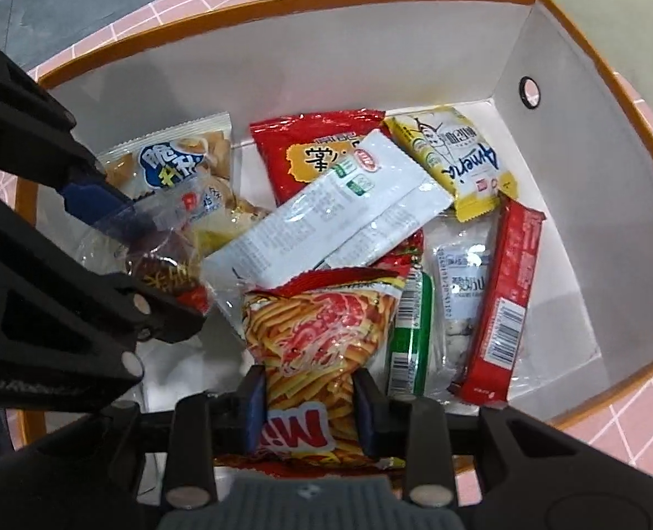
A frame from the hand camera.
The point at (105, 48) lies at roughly 15.5 centimeters from the camera.
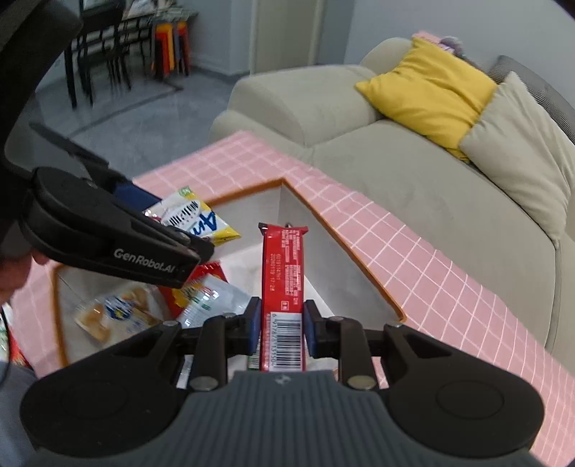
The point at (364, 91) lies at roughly 73.7 centimeters from the camera.
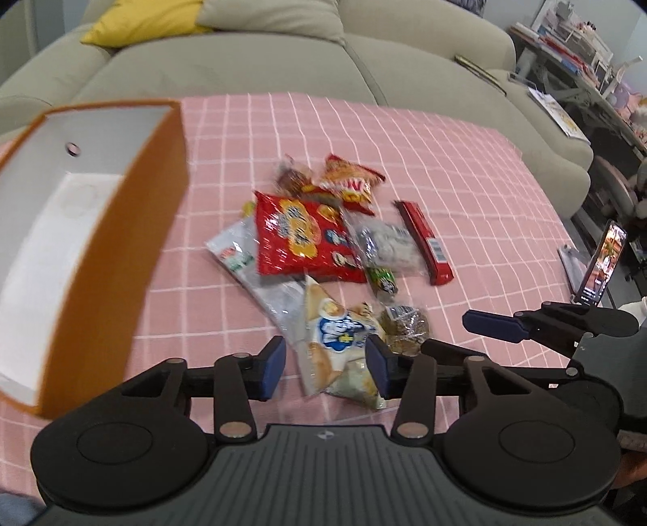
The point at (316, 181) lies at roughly 38.1 centimeters from the camera.
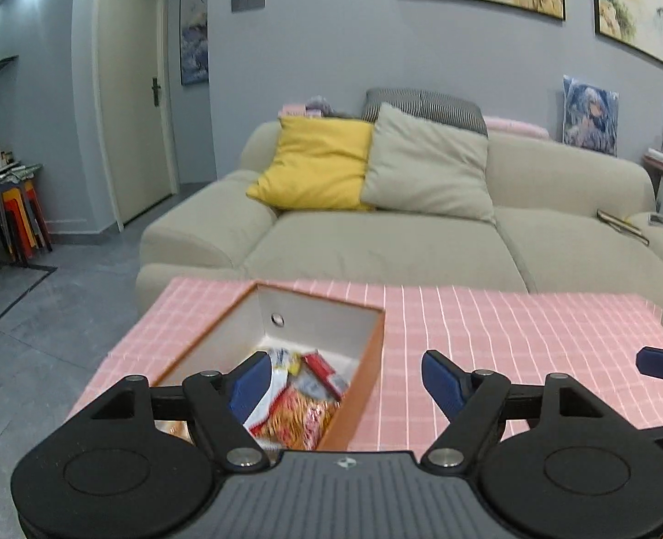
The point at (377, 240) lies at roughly 91.4 centimeters from the camera.
